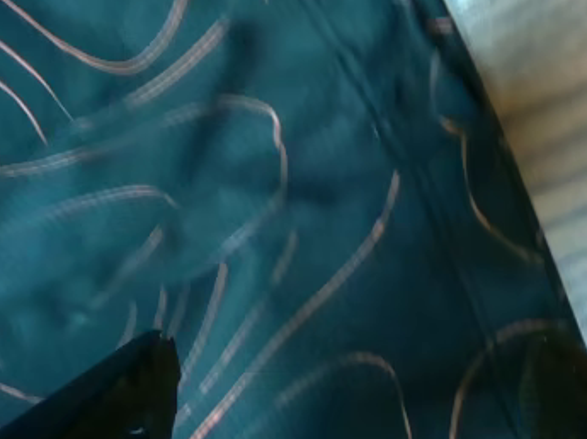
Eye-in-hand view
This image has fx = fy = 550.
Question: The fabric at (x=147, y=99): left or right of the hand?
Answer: left

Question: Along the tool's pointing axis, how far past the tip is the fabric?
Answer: 2.3 inches

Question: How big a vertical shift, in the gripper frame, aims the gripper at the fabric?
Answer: 1.1 inches up

